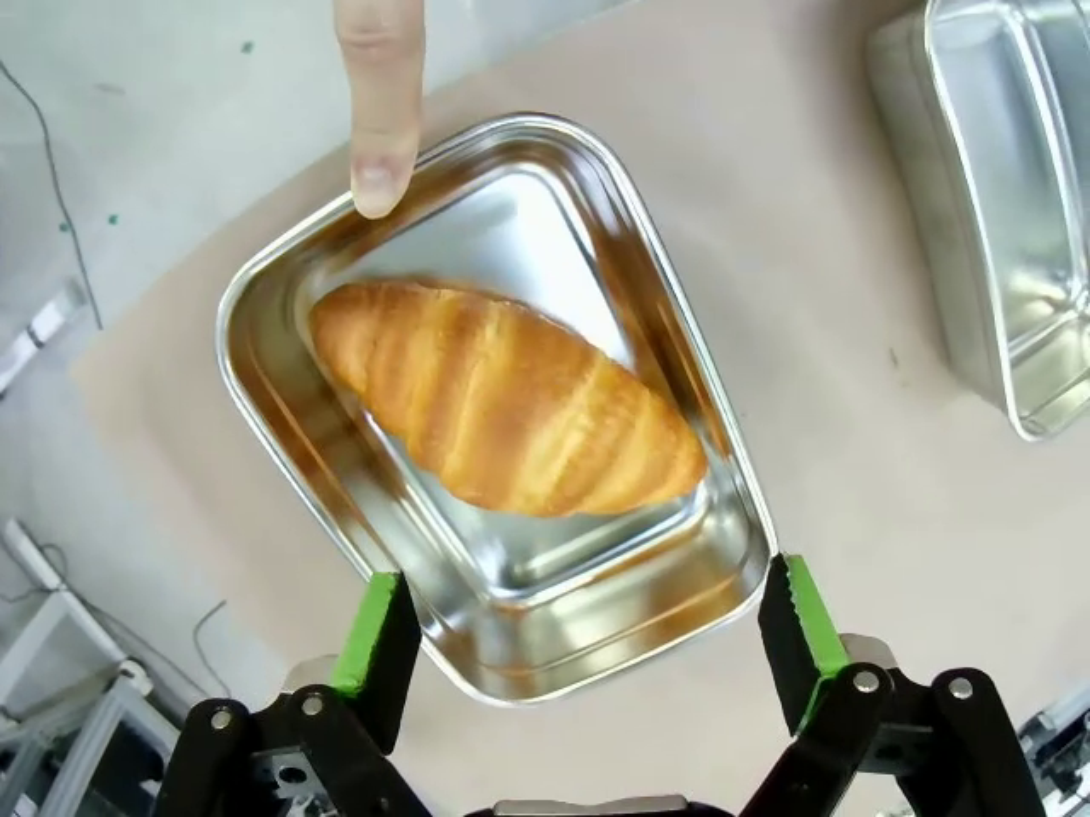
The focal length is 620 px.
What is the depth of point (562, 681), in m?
0.218
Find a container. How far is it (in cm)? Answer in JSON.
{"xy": [523, 211], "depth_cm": 20.4}
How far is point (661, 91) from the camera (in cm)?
19.3
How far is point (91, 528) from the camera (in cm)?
121.3
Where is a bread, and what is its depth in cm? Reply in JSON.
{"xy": [528, 424], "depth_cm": 18.6}
